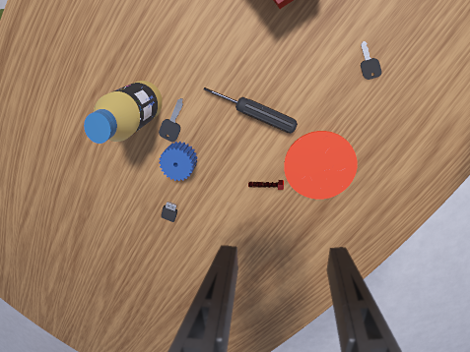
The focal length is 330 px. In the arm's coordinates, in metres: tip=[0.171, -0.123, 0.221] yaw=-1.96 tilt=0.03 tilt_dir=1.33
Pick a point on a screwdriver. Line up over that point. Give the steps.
Screwdriver: pixel (262, 113)
Spot straight below the gripper: (286, 100)
Offset right in the picture ≈ -0.024 m
Offset up in the picture ≈ -0.012 m
Picture right, in the arm's axes = (cos(yaw), sin(yaw)) = (cos(-1.96), sin(-1.96)) = (-0.379, -0.925)
Picture up, in the arm's axes = (-sin(yaw), cos(yaw)) = (0.925, -0.379)
Move = offset right · picture right + offset up · picture up = -0.024 · (-0.379, -0.925) + (-0.012) · (0.925, -0.379) = (-0.002, 0.027) m
Target = tip + move = (0.171, -0.123) + (-0.002, 0.027) = (0.169, -0.096) m
Length of the move = √((-0.002)² + 0.027²) = 0.027 m
Lined up to begin with (within 0.02 m)? 0.027 ≥ 0.02, so no
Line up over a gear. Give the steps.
Gear: pixel (178, 161)
Spot straight below the gripper: (286, 100)
Offset right in the picture ≈ -0.123 m
Offset up in the picture ≈ -0.070 m
Picture right, in the arm's axes = (cos(yaw), sin(yaw)) = (cos(-1.96), sin(-1.96)) = (-0.379, -0.925)
Picture up, in the arm's axes = (-sin(yaw), cos(yaw)) = (0.925, -0.379)
Move = offset right · picture right + offset up · picture up = -0.123 · (-0.379, -0.925) + (-0.070) · (0.925, -0.379) = (-0.018, 0.140) m
Target = tip + move = (0.171, -0.123) + (-0.018, 0.140) = (0.153, 0.017) m
Length of the move = √((-0.018)² + 0.140²) = 0.141 m
Lined up to begin with (within 0.02 m)? 0.141 ≥ 0.02, so no
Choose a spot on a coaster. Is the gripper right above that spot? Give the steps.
Coaster: pixel (320, 164)
Spot straight below the gripper: (286, 100)
Offset right in the picture ≈ 0.044 m
Offset up in the picture ≈ -0.077 m
Picture right, in the arm's axes = (cos(yaw), sin(yaw)) = (cos(-1.96), sin(-1.96)) = (-0.379, -0.925)
Picture up, in the arm's axes = (-sin(yaw), cos(yaw)) = (0.925, -0.379)
Move = offset right · picture right + offset up · picture up = 0.044 · (-0.379, -0.925) + (-0.077) · (0.925, -0.379) = (-0.088, -0.012) m
Target = tip + move = (0.171, -0.123) + (-0.088, -0.012) = (0.083, -0.135) m
Length of the move = √((-0.088)² + (-0.012)²) = 0.089 m
Lined up (within 0.02 m)? 0.089 ≥ 0.02, so no
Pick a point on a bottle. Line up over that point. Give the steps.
Bottle: pixel (123, 112)
Spot straight below the gripper: (286, 100)
Offset right in the picture ≈ -0.153 m
Offset up in the picture ≈ 0.006 m, after correcting for the viewing angle (in raw pixels, the point is below the landing spot)
Picture right, in the arm's axes = (cos(yaw), sin(yaw)) = (cos(-1.96), sin(-1.96)) = (-0.379, -0.925)
Picture up, in the arm's axes = (-sin(yaw), cos(yaw)) = (0.925, -0.379)
Move = offset right · picture right + offset up · picture up = -0.153 · (-0.379, -0.925) + 0.006 · (0.925, -0.379) = (0.064, 0.139) m
Target = tip + move = (0.171, -0.123) + (0.064, 0.139) = (0.235, 0.016) m
Length of the move = √(0.064² + 0.139²) = 0.153 m
Lined up to begin with (within 0.02 m)? 0.153 ≥ 0.02, so no
